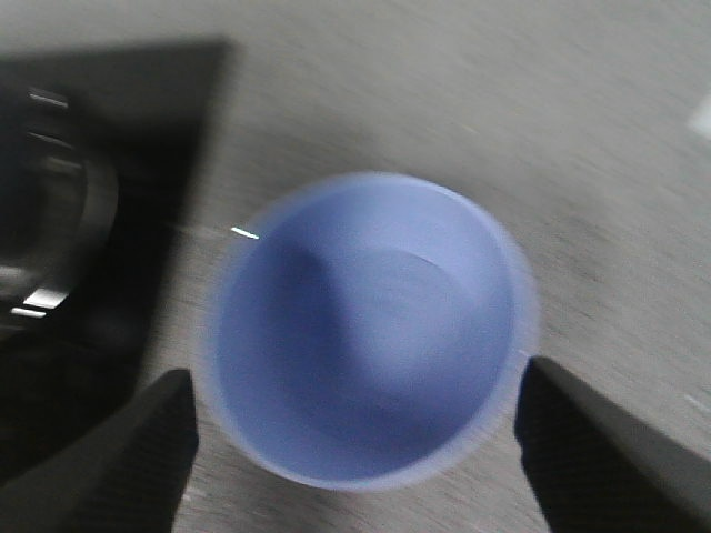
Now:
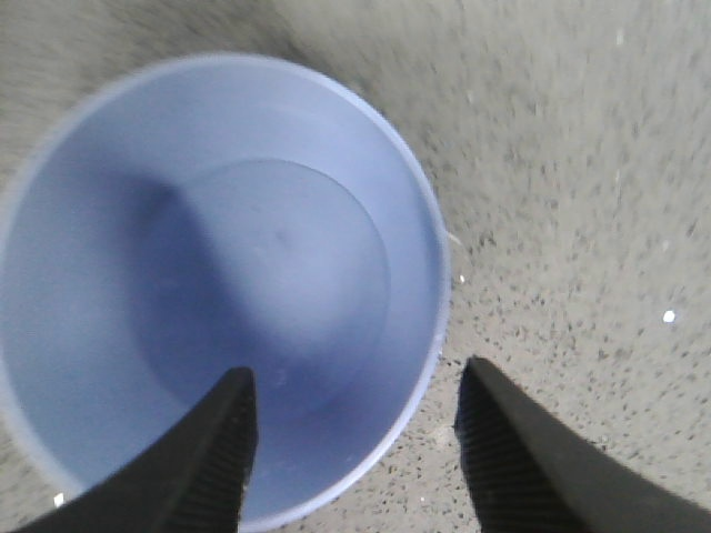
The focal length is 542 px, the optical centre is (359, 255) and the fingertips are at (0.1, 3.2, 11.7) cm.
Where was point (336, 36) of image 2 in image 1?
[445, 173]
